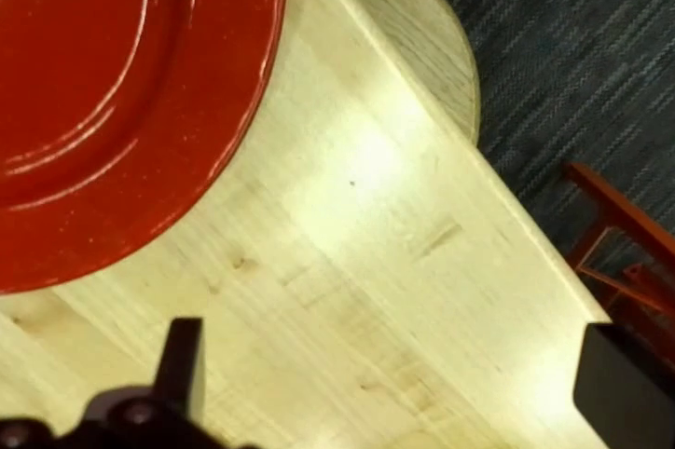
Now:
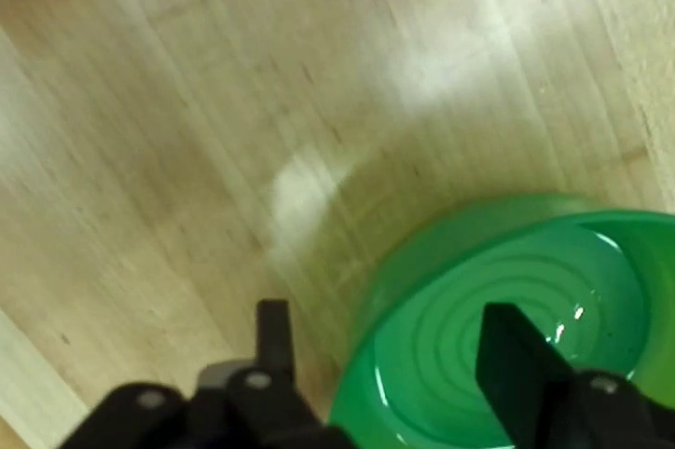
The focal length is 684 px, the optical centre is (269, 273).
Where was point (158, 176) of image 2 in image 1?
out of view
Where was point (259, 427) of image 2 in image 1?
on the gripper
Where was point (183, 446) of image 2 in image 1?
on the gripper
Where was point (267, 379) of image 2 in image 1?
on the gripper
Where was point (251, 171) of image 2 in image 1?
out of view
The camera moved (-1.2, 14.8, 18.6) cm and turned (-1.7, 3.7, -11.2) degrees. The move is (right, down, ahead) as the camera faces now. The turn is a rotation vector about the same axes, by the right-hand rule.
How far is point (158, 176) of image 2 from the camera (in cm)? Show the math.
Same point in image 1: out of view, so can't triangulate
Depth ≈ 18.8 cm
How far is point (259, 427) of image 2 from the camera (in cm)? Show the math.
Same point in image 1: it moves with the camera, so can't triangulate
Depth ≈ 10.8 cm
